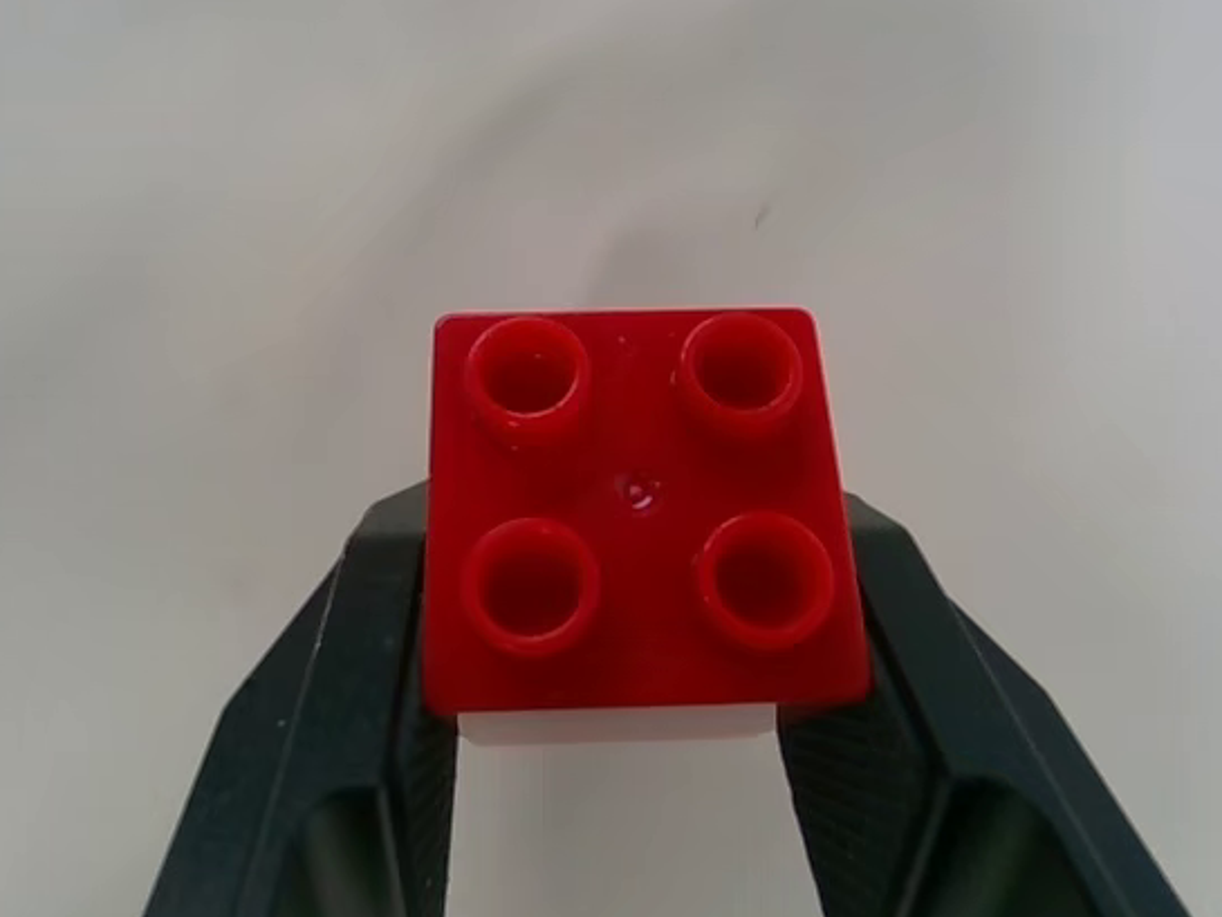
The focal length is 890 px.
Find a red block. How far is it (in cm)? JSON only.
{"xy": [640, 545], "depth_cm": 6.8}
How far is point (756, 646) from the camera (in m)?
0.064
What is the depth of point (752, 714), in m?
0.069
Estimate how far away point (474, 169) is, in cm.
15.2
